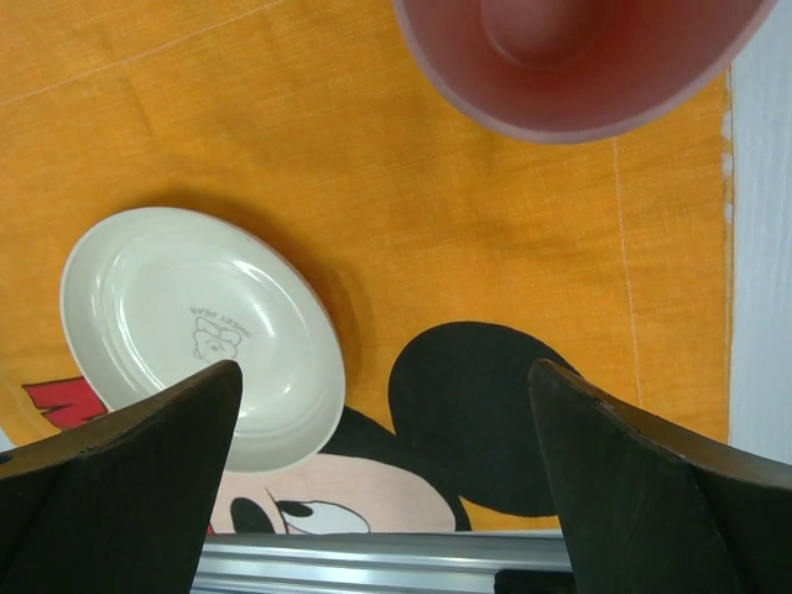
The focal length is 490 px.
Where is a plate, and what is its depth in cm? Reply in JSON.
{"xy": [171, 291], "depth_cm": 31.6}
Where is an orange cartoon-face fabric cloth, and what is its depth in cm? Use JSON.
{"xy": [465, 254], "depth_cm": 26.7}
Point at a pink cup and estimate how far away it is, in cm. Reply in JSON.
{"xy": [542, 71], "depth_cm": 21.9}
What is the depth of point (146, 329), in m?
0.334
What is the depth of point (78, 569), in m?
0.072
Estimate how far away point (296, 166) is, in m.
0.265
